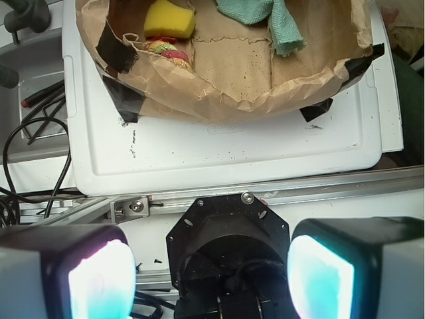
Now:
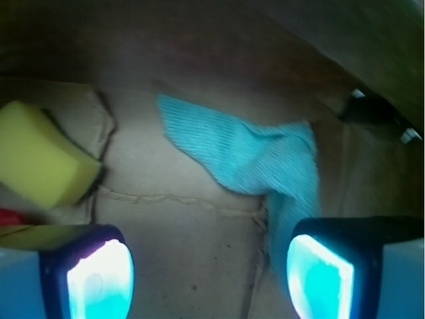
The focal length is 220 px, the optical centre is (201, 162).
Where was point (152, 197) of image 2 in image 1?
[217, 38]
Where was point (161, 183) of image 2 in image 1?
[219, 32]
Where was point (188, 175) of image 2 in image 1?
[231, 26]
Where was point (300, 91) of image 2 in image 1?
out of view
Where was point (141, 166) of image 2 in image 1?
[209, 26]
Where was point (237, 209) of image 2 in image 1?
[257, 38]
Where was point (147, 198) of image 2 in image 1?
[214, 39]
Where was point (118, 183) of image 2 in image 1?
[201, 34]
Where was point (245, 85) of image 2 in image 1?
out of view
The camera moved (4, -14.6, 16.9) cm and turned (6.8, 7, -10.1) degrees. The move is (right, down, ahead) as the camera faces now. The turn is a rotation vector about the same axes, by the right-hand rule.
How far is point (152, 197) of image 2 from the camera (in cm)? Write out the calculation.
Same point in image 1: (217, 38)
Lens distortion: small
With the camera's turn undone = (217, 38) rotated by (-6.8, -7, 10.1) degrees = (208, 73)
Disparity in y = 73 - 197 = -124 px
Pixels from centre = 73 - 162 = -89 px
Depth = (focal length · move down - pixels from centre · move ahead) / disparity = (220 · (-14.6) - (-89) · 16.9) / (-124) = (-3212 - (-1504.1)) / (-124) = -1707.9 / (-124) = 13.8 cm
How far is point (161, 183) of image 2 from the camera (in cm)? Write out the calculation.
Same point in image 1: (219, 32)
Lens distortion: small
With the camera's turn undone = (219, 32) rotated by (-6.8, -7, 10.1) degrees = (211, 68)
Disparity in y = 68 - 183 = -115 px
Pixels from centre = 68 - 162 = -94 px
Depth = (focal length · move down - pixels from centre · move ahead) / disparity = (220 · (-14.6) - (-94) · 16.9) / (-115) = (-3212 - (-1588.6)) / (-115) = -1623.4 / (-115) = 14.1 cm
